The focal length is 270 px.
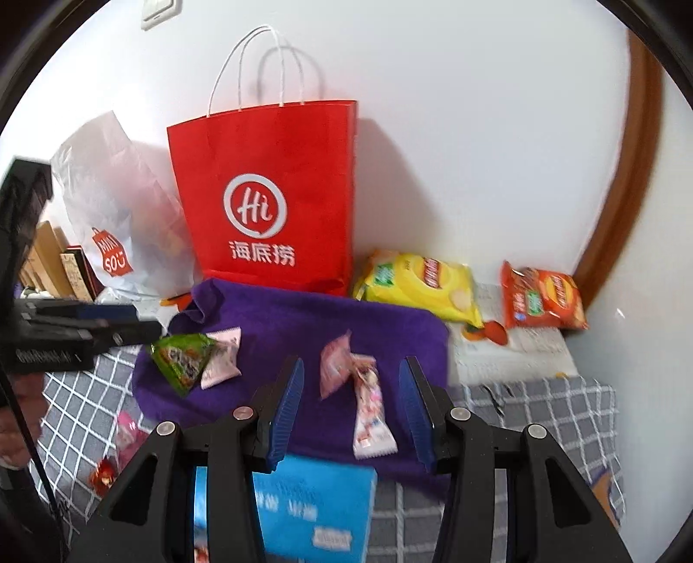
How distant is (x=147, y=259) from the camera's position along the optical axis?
0.308 meters

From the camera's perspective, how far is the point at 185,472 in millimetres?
53

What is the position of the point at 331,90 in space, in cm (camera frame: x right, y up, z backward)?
(-2.8, 26.4, -27.2)

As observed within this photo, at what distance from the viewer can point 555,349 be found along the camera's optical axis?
339 mm

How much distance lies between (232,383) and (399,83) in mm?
419

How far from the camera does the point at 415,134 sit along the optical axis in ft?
1.002

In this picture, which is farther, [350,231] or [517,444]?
[350,231]

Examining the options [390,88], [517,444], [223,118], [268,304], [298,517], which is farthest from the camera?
[268,304]

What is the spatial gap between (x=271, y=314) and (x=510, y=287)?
0.376 m

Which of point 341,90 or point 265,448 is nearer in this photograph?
point 265,448

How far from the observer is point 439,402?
0.273ft

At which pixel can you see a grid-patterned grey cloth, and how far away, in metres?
(542, 416), 0.246 metres

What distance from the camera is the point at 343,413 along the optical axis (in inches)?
10.14

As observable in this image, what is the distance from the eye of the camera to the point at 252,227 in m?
0.305

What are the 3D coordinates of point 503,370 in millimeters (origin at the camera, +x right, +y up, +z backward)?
(203, -102, -308)

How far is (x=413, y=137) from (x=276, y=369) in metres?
0.345

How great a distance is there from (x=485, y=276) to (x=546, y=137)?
272 mm

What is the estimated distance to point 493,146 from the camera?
0.974 feet
